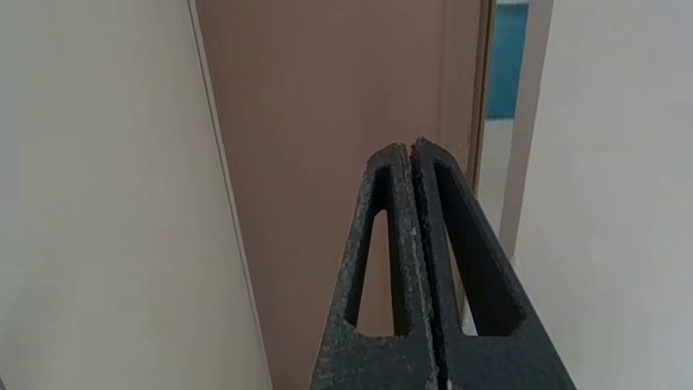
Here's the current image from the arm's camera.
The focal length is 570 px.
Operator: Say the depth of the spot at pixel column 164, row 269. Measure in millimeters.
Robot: 395 millimeters
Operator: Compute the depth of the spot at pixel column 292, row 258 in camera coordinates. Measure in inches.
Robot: 32.6 inches
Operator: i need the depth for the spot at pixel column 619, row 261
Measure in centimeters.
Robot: 70.5 centimeters
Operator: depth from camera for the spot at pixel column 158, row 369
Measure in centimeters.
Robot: 36.4 centimeters
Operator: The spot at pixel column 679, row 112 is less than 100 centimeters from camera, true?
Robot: yes
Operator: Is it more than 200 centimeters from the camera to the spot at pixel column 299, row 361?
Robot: no
